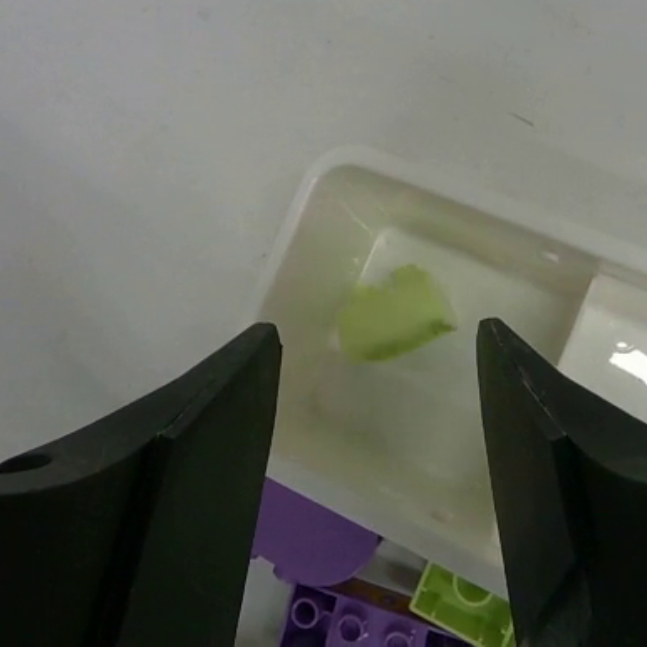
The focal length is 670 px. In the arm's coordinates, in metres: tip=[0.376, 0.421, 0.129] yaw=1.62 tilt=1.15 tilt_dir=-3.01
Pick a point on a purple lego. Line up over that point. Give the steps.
Purple lego: at (324, 617)
Spot straight below the gripper: (436, 371)
Error right in the image ≈ -0.038 m
Error up in the image ≈ -0.081 m
Image right, in the arm's axes = (cos(yaw), sin(yaw)) = (cos(1.62), sin(1.62)) = (-0.049, 0.999)
Image up, in the arm's axes = (-sin(yaw), cos(yaw)) = (-0.999, -0.049)
Move = error right × image right + error up × image up = -0.038 × (-0.049, 0.999) + (-0.081) × (-0.999, -0.049) = (0.083, -0.034) m
New position = tip + move = (0.376, 0.421) + (0.083, -0.034) = (0.459, 0.387) m
Length of the move = √(0.083² + (-0.034)²) = 0.090 m
Lined up before moving (within 0.02 m)? 0.090 ≥ 0.02, so no
